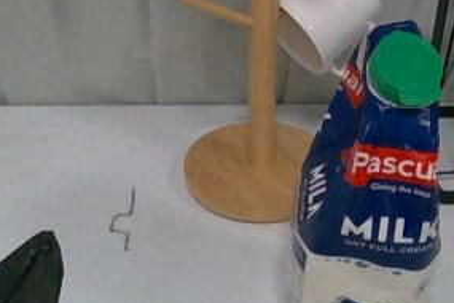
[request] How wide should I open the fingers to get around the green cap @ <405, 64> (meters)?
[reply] 0.030
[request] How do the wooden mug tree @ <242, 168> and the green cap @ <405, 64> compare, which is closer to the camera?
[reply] green cap
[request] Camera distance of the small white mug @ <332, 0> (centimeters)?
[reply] 45.9
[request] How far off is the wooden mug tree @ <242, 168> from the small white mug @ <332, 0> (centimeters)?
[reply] 15.6
